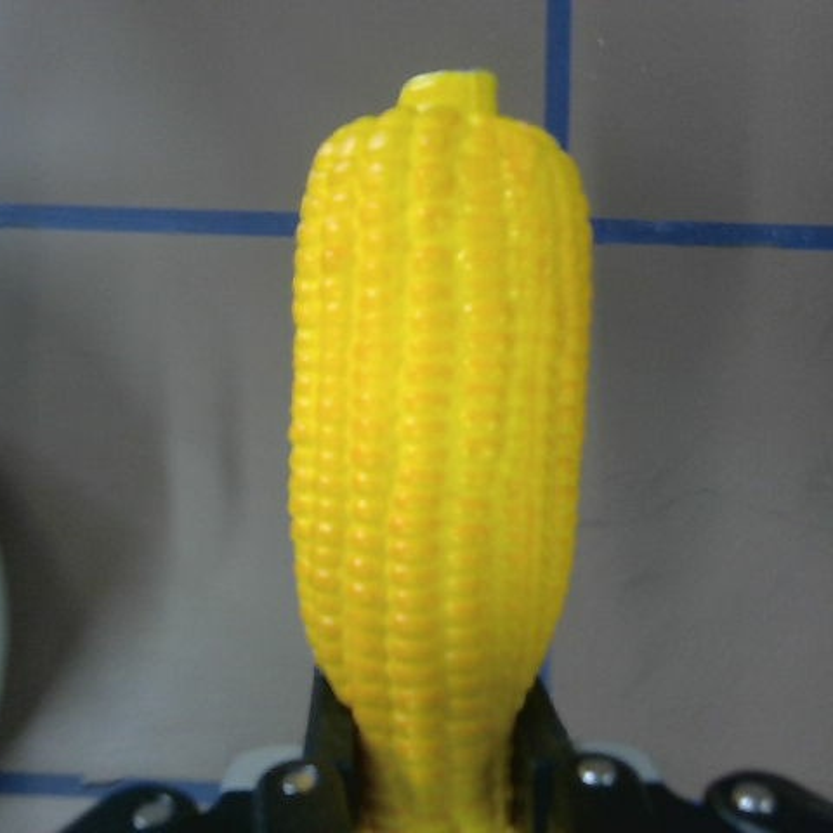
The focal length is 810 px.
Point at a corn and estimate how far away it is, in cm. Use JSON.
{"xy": [443, 294], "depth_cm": 12.4}
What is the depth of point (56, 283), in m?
0.331
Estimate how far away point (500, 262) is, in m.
0.124
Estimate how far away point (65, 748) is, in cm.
33.6
